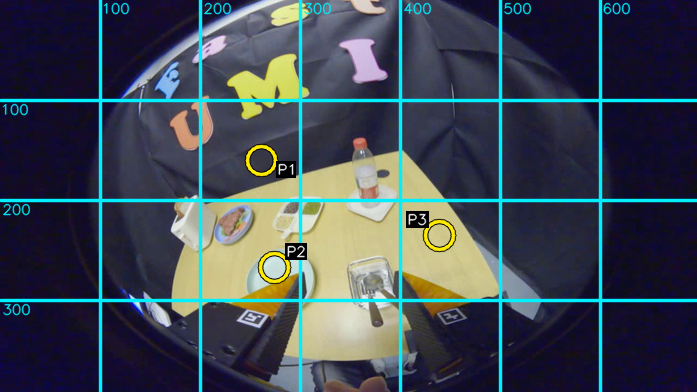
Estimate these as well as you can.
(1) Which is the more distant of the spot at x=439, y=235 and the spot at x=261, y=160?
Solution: the spot at x=261, y=160
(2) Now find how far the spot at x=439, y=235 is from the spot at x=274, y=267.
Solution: 17.7 inches
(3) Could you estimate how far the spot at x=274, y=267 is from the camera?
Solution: 16.3 inches
